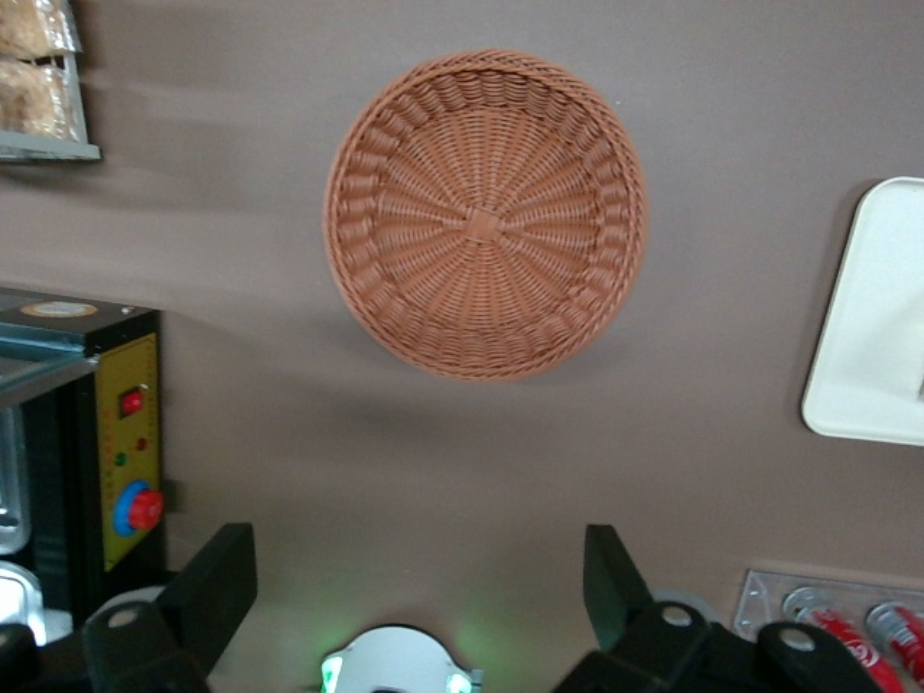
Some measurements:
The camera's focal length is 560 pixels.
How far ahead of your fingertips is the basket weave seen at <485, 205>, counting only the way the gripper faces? About 0.409 m.
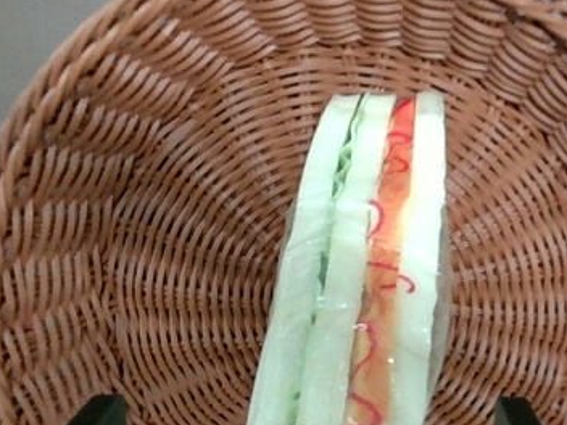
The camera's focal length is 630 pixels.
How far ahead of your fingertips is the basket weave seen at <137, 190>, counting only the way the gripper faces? About 0.121 m.
